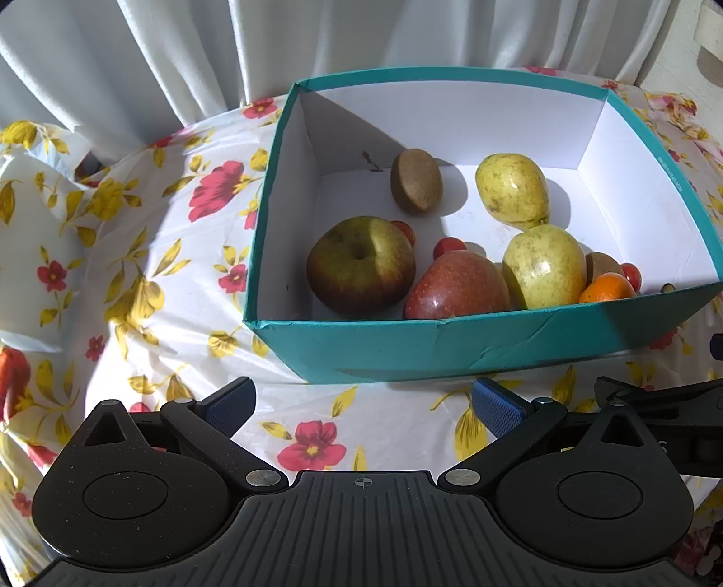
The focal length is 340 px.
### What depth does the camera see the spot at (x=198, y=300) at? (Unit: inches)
10 in

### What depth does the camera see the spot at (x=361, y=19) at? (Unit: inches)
12 in

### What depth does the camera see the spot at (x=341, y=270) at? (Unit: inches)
8 in

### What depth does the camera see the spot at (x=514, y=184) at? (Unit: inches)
9 in

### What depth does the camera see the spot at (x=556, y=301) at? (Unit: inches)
7 in

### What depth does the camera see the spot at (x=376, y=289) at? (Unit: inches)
8 in

